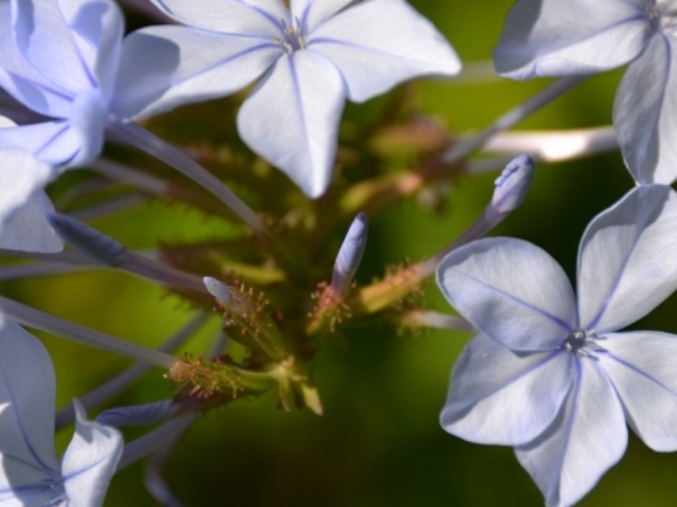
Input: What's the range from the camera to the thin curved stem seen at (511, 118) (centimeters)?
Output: Its depth is about 15.0 cm.
